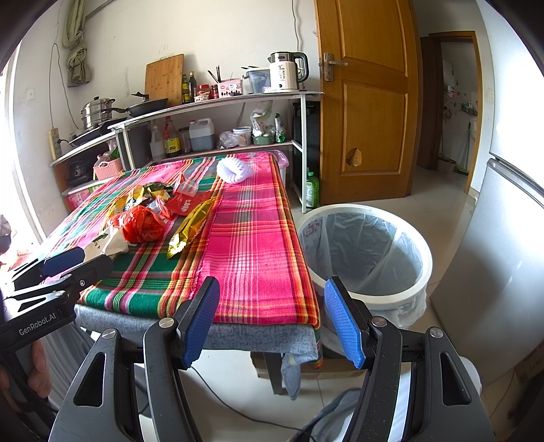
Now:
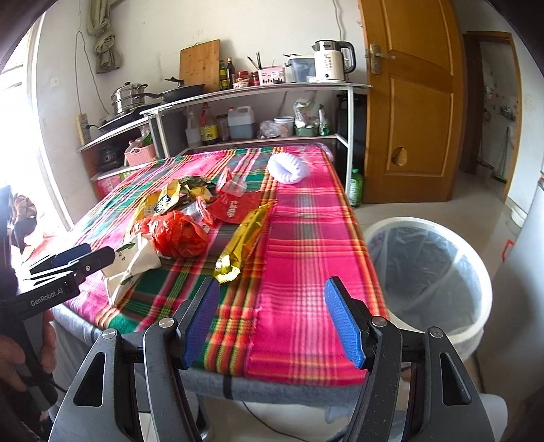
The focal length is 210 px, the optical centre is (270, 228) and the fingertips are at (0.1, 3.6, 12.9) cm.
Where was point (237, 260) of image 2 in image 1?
[184, 237]
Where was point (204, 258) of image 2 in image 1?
[162, 242]
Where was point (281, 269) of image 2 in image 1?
[220, 244]
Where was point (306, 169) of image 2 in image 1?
[250, 170]
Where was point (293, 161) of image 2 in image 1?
[237, 163]
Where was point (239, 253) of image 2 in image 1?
[187, 232]
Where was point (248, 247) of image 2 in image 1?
[194, 228]
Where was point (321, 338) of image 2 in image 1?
[247, 288]
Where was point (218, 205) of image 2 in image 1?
[174, 202]
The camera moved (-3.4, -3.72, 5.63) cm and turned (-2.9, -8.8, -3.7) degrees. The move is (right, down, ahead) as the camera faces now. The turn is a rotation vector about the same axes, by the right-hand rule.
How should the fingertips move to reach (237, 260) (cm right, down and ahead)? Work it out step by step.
Same point in image 1: (184, 237)
Lens distortion: small
With the camera's turn undone = (184, 237) rotated by (2.9, 8.8, 3.7) degrees = (220, 222)
Shift in y = 222 - 260 = -38 px
Pixels from centre = 222 - 228 = -6 px
Depth = (focal length * move down - pixels from centre * move ahead) / shift = (210 * (-3.72) - (-6) * 5.63) / (-38) = (-781.2 - (-33.78)) / (-38) = -747.42 / (-38) = 19.7 cm
Right of the camera = (x - centre x) * depth / focal length = (237 - 270) * 19.7 / 210 = -3.1 cm
Down from the camera = (y - centre y) * depth / focal length = (260 - 228) * 19.7 / 210 = 3.0 cm
From the fingertips = (right, down, depth) - fingertips = (-3.1, 3.0, 19.7) - (0.1, 3.6, 12.9) = (-3.2, -0.6, 6.8) cm
If I closed now, would that point be between the fingertips? no
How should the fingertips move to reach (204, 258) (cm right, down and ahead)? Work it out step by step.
Same point in image 1: (162, 242)
Lens distortion: noticeable, but triangulation still works here
With the camera's turn undone = (162, 242) rotated by (2.9, 8.8, 3.7) degrees = (200, 225)
Shift in y = 225 - 258 = -33 px
Pixels from centre = 225 - 228 = -3 px
Depth = (focal length * move down - pixels from centre * move ahead) / shift = (210 * (-3.72) - (-3) * 5.63) / (-33) = (-781.2 - (-16.89)) / (-33) = -764.31 / (-33) = 23.2 cm
Right of the camera ~ -7.6 cm
Down from the camera ~ 3.5 cm
From the fingertips = (right, down, depth) - fingertips = (-7.6, 3.5, 23.2) - (0.1, 3.6, 12.9) = (-7.7, -0.1, 10.3) cm
If I closed now, would that point be between the fingertips? no
